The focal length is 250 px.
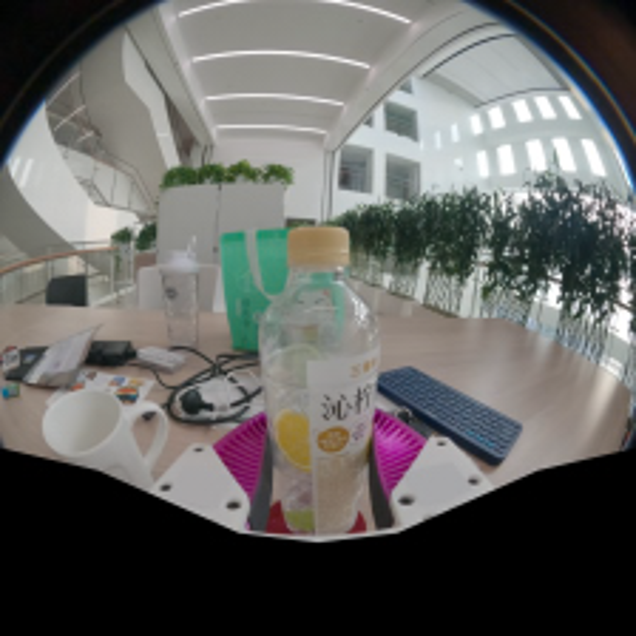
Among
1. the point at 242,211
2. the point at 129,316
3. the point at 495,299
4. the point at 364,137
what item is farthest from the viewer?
the point at 364,137

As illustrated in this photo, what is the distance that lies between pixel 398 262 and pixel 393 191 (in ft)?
17.55

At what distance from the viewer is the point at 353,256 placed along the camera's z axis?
4.75 meters

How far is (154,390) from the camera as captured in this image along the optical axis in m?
0.29

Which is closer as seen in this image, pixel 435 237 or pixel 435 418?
pixel 435 418

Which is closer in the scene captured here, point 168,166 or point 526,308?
point 526,308

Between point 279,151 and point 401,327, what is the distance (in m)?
8.79

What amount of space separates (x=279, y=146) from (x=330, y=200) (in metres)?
2.79

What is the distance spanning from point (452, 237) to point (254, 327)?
2.75m

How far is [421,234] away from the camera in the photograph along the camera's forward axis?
2984 millimetres

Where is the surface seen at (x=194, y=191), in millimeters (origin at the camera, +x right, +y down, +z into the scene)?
(-1513, -1529, 2479)

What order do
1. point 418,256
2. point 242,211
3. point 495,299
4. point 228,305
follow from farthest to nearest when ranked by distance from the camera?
point 418,256 > point 242,211 > point 495,299 > point 228,305

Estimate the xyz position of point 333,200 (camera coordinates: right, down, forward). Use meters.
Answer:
(0.506, -3.846, 7.574)

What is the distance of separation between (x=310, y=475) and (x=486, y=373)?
46.6 cm

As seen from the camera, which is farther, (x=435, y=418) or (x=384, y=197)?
(x=384, y=197)

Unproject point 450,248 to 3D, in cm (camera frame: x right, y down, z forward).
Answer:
(152.9, -79.3, 252.1)

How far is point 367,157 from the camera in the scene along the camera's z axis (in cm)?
716.5

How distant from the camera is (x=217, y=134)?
6.47m

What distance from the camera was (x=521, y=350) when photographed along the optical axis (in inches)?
21.66

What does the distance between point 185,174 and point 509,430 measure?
11.528 feet

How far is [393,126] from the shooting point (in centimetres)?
601.5

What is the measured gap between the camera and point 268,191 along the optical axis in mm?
2676

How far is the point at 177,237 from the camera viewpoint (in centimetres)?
257.7
